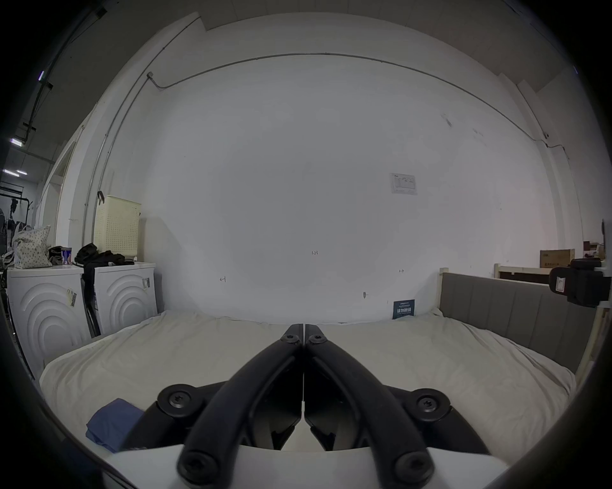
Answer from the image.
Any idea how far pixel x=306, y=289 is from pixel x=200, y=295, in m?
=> 0.795
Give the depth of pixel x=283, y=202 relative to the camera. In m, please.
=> 1.195
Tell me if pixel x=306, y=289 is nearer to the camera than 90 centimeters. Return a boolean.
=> false
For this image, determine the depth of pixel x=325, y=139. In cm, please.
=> 120.9
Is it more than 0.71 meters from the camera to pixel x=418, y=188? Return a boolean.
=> true
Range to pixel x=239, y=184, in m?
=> 1.206
